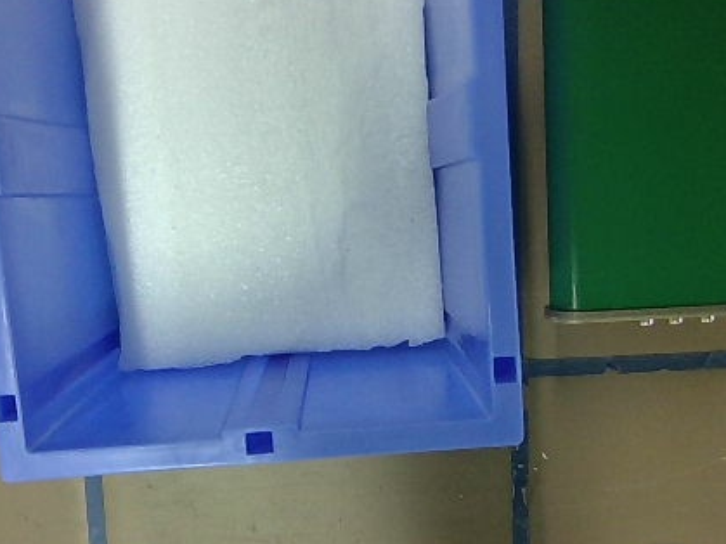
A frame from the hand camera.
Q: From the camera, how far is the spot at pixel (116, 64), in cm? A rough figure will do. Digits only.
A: 39
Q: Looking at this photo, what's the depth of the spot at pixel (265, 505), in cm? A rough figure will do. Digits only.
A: 45
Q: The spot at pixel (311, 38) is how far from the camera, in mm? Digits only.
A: 394
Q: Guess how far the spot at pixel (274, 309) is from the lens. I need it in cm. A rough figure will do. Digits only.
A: 41
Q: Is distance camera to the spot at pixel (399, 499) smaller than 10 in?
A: No
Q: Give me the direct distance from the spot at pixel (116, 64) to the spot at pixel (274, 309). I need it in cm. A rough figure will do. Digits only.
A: 14
